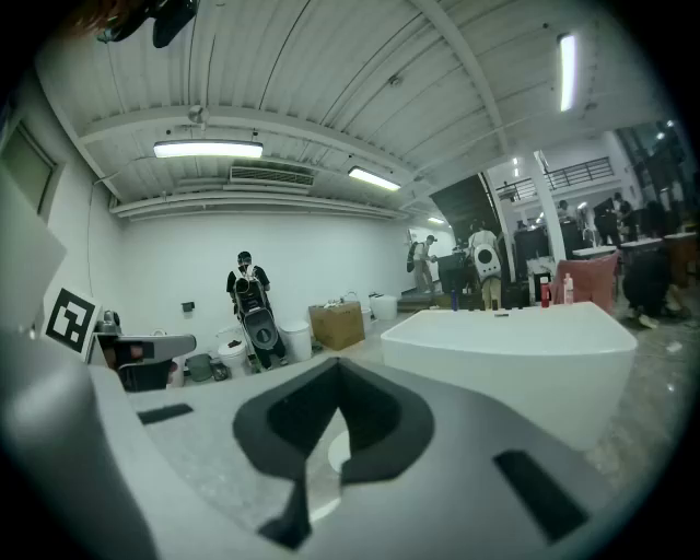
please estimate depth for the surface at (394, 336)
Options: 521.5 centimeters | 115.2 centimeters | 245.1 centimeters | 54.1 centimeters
115.2 centimeters
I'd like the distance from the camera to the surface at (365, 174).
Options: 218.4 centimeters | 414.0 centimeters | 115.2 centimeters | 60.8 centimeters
218.4 centimeters
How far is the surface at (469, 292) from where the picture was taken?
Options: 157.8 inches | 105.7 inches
105.7 inches
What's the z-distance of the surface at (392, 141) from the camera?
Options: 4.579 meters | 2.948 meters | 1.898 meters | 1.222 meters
1.898 meters
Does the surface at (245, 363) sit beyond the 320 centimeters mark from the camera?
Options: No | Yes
No
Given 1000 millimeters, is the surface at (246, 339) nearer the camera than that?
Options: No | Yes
No
